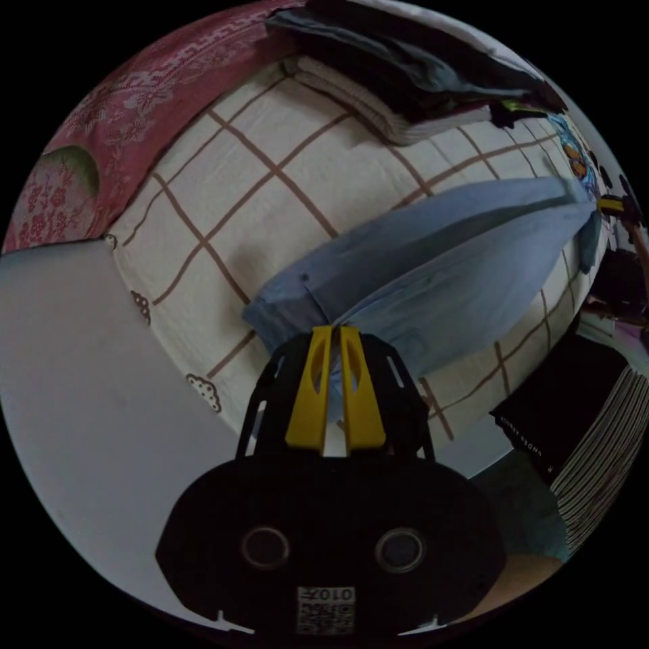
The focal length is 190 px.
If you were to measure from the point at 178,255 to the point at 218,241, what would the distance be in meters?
0.110

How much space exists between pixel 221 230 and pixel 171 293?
0.619 ft

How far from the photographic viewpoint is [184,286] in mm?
334

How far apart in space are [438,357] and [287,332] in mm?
289

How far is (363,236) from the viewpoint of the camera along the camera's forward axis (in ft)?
0.932

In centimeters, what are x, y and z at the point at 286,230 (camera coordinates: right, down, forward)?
(-7.3, -17.5, 30.1)

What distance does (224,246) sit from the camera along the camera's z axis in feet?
1.024

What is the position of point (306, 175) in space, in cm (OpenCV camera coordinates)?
(-3.8, -27.9, 27.1)

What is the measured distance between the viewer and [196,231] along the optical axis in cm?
30.3

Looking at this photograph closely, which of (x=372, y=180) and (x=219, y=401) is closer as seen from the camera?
(x=372, y=180)

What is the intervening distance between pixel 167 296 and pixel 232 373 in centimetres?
23.7

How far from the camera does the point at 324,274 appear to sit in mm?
302

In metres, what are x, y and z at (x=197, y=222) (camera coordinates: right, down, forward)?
(-0.269, -0.225, 0.298)

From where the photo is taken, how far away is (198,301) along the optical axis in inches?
13.44

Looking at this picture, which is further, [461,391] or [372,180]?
[461,391]

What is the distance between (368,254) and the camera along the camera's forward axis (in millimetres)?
290

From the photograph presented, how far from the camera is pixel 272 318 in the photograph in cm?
32.1

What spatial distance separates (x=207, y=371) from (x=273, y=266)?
0.893 feet

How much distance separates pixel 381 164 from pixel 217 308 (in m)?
0.419

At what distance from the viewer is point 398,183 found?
263mm
